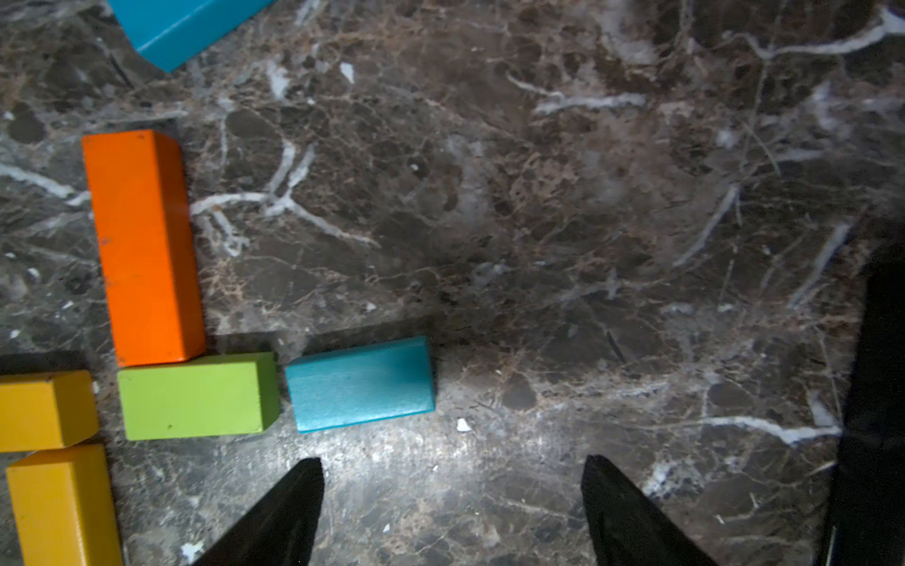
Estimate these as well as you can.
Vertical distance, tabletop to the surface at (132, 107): 0 mm
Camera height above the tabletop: 146 mm
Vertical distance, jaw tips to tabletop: 56 mm
